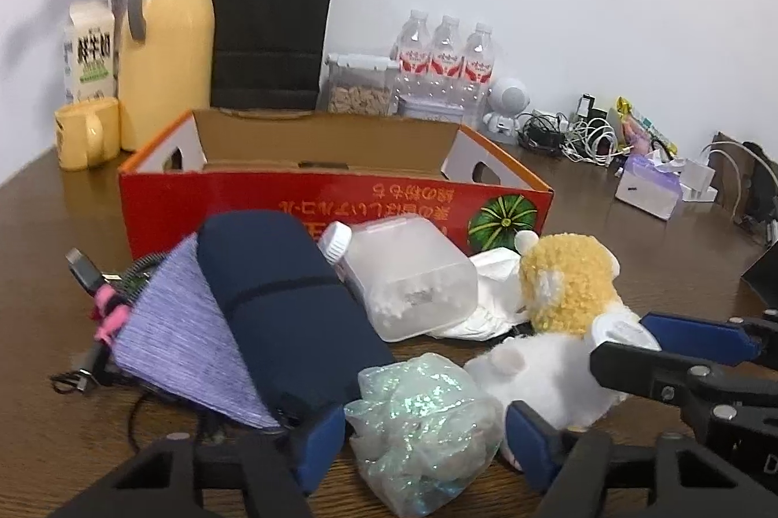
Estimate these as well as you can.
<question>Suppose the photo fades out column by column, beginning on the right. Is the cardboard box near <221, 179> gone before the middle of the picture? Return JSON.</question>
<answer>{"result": "no"}</answer>
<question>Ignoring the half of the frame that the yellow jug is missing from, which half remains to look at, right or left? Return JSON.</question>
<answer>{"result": "left"}</answer>
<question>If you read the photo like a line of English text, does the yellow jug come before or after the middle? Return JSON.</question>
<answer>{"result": "before"}</answer>
